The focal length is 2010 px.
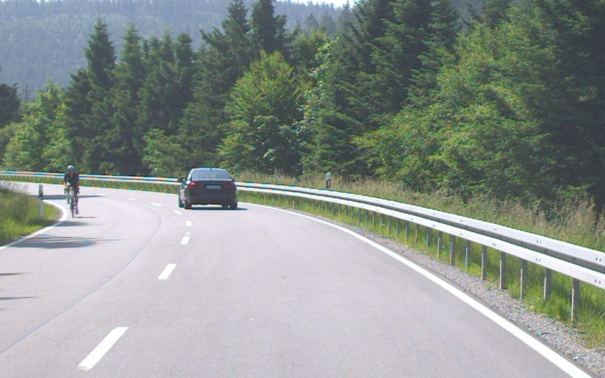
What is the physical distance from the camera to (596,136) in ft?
169

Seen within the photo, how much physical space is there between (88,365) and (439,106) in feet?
201

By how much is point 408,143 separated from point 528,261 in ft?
162

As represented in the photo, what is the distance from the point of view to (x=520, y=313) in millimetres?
20645

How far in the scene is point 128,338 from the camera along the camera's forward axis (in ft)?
58.3

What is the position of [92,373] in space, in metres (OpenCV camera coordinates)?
(-1.54, 1.35, 14.82)

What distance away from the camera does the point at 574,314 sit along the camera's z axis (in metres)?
20.1

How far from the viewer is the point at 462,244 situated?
3347 cm

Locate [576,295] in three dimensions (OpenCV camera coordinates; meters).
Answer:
(2.90, 1.12, 21.23)

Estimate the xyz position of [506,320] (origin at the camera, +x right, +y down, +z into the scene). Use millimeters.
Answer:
(1987, 1275, 19577)

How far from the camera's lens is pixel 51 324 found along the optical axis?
767 inches

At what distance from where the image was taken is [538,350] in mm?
16591

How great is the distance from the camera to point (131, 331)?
18.5 metres

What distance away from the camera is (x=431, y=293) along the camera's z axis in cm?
2368
